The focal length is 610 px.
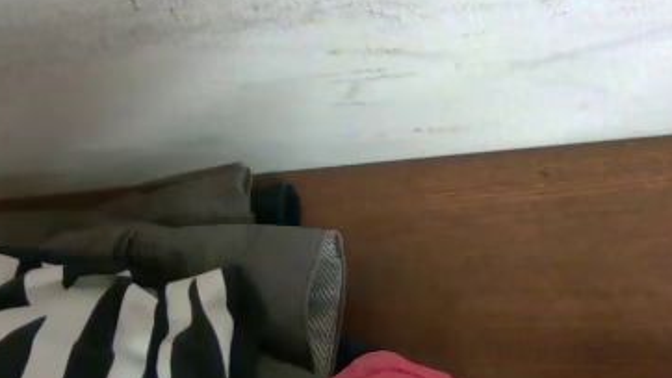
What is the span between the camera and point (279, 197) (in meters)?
0.330

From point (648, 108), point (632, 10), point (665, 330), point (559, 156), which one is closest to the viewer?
point (632, 10)

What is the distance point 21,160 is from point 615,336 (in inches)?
13.28

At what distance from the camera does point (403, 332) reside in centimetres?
29.5

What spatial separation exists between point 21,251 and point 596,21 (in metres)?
0.269

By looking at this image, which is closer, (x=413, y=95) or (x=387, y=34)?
(x=387, y=34)

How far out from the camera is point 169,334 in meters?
0.242

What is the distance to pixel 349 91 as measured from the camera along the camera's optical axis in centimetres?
28.8

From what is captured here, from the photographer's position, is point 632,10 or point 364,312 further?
point 364,312

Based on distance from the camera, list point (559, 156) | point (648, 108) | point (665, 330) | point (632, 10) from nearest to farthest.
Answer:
point (632, 10), point (665, 330), point (648, 108), point (559, 156)

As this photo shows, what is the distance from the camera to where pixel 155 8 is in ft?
0.815

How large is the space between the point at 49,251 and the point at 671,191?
0.298 m

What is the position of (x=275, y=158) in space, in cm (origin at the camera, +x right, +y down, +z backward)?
(-3.4, -1.7, -34.5)

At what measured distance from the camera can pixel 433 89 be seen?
28.3 cm

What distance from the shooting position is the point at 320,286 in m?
0.262

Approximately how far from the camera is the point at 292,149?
0.336 m

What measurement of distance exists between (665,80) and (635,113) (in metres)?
0.026

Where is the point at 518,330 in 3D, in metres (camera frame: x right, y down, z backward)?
(0.087, 0.068, -0.280)

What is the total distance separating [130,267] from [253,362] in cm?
7.0

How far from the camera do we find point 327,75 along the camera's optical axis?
0.912 ft

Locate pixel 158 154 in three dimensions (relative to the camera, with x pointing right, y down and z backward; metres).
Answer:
(-0.100, -0.019, -0.348)

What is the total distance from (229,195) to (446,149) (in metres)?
0.118
